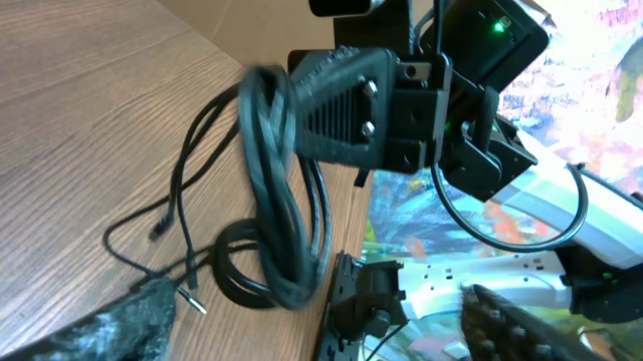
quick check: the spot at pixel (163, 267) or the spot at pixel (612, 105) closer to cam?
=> The spot at pixel (163, 267)
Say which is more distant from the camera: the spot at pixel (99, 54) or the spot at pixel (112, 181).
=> The spot at pixel (99, 54)
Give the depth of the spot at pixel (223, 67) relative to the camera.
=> 83.7 cm
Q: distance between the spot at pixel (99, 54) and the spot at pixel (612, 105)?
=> 114.8 cm
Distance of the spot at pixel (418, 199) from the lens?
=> 105.7 cm
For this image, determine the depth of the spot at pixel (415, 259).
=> 121.4 cm
